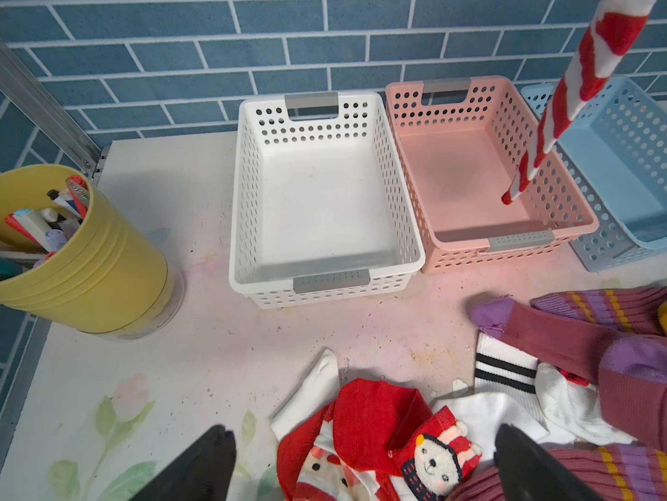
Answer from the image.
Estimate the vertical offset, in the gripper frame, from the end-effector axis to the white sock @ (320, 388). Down: 16.2 centimetres.
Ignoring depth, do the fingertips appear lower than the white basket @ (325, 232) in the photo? Yes.
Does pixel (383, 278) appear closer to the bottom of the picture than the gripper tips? No.
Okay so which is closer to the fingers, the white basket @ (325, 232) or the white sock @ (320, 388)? The white sock.
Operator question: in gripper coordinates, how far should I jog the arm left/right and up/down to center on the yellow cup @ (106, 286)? Left: 24.0 centimetres; down: 4.2 centimetres.
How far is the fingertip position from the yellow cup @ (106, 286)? ~29.2 centimetres.
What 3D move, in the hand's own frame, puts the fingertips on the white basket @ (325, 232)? Left: 5.8 centimetres; down: 5.4 centimetres; forward: 32.6 centimetres.
